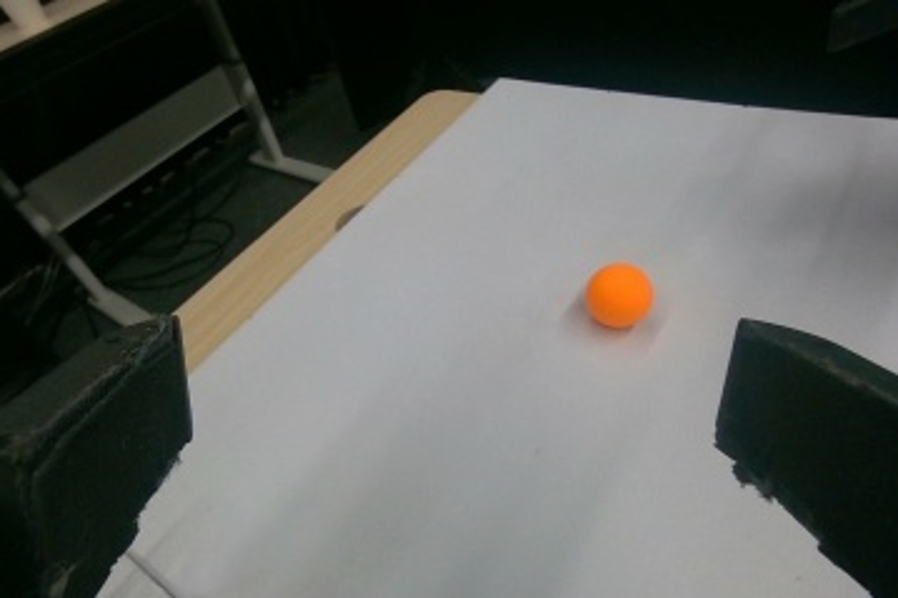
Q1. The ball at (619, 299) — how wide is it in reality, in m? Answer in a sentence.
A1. The width of the ball at (619, 299) is 0.041 meters.

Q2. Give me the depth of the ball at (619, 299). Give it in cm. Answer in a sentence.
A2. In camera coordinates, the ball at (619, 299) has a depth of 32.8 centimeters.

